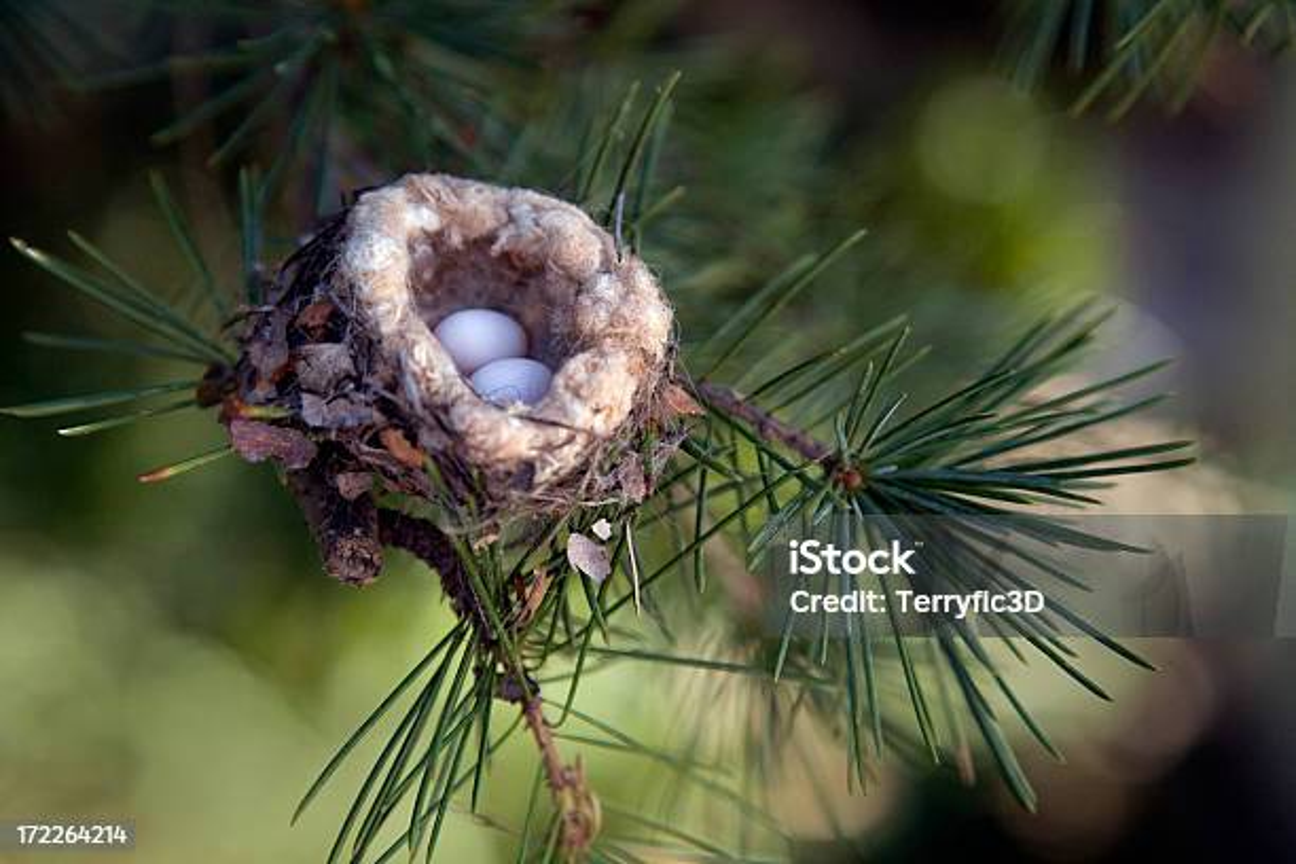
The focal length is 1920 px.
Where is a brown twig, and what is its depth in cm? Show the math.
Location: (780, 433)
Endpoints: (697, 384), (862, 481)
Span in pixels = sqrt((862 - 697)^2 + (481 - 384)^2) = 191 px
Physical span: about 2.3 cm
Distance from the camera = focal length * physical span / span in pixels = 1920 * 2.3 / 191 = 23.1 cm
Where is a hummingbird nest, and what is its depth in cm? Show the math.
Location: (411, 394)
Endpoints: (234, 390), (670, 335)
Span in pixels = sqrt((670 - 234)^2 + (390 - 335)^2) = 439 px
Physical span: about 4.9 cm
Distance from the camera = focal length * physical span / span in pixels = 1920 * 4.9 / 439 = 21.4 cm
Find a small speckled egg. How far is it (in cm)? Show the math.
Location: (479, 337)
Endpoints: (437, 337), (526, 339)
Span in pixels = sqrt((526 - 437)^2 + (339 - 337)^2) = 89 px
Physical span: about 1.1 cm
Distance from the camera = focal length * physical span / span in pixels = 1920 * 1.1 / 89 = 23.7 cm
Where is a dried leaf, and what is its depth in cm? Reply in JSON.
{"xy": [272, 443], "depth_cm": 21.4}
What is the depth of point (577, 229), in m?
0.223
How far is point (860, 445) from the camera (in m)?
0.220
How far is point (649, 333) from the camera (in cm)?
21.5
